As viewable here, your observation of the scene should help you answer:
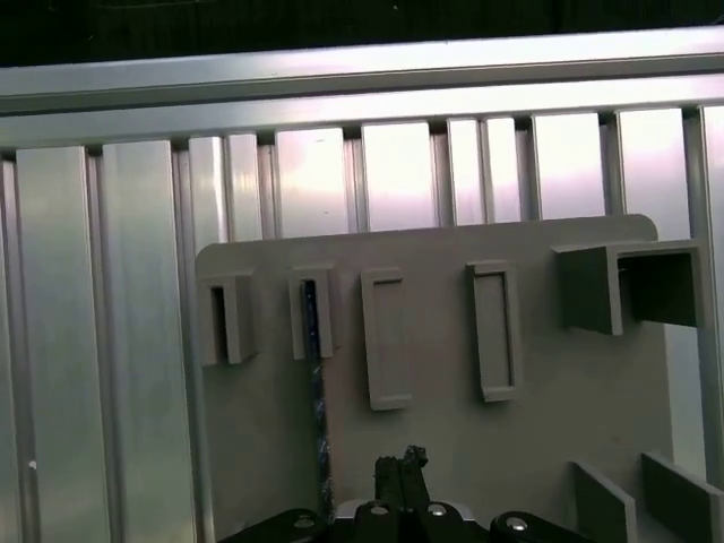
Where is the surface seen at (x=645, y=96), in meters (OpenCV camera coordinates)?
(0.133, -0.084, 0.206)

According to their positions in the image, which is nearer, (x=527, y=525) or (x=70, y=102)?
(x=527, y=525)

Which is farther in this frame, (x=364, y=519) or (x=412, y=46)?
(x=412, y=46)

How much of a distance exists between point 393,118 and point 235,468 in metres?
0.173

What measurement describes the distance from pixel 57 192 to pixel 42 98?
4.3cm

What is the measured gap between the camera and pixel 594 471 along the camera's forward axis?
187 mm

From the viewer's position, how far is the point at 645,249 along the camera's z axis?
0.163 m

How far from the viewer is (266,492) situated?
0.654ft

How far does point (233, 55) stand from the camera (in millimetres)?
202

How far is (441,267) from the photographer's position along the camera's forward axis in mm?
199

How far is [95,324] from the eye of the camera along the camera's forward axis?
200 millimetres

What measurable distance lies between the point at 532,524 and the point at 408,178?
14.4cm

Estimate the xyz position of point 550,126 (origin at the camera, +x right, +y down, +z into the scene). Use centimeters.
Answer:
(8.8, -7.0, 20.6)

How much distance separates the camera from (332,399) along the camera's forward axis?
0.651 feet

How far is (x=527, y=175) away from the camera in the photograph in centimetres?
21.0

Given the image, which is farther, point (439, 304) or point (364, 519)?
point (439, 304)

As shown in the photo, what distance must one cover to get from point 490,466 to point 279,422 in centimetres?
9.4

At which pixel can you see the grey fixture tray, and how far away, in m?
(499, 453), 0.195 m
